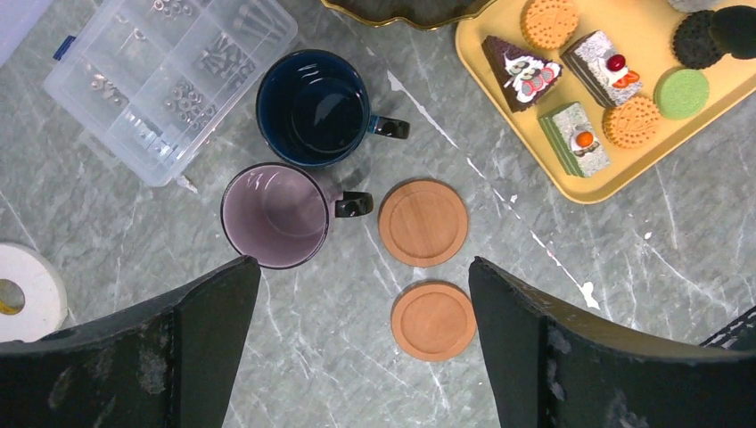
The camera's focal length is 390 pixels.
(1) What would the coordinates of the green macaron be in the camera's reference frame (x right, y forward, z up), in mm?
Solution: 281, 352, 114
